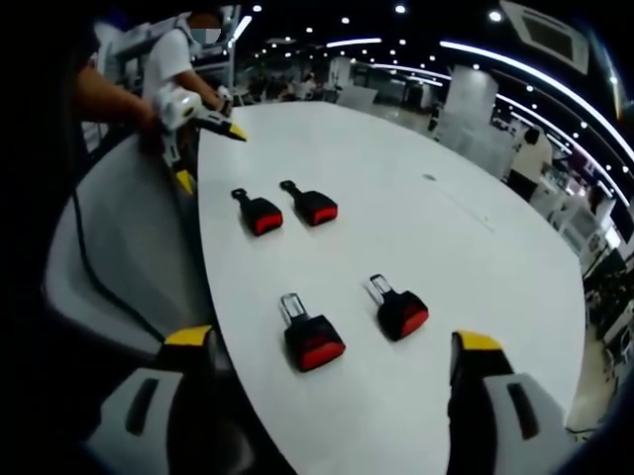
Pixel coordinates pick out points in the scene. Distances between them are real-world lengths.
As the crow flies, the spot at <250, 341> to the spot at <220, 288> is 8.2 cm.
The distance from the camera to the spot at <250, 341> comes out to 19.5 cm.
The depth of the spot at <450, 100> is 348.7 cm.
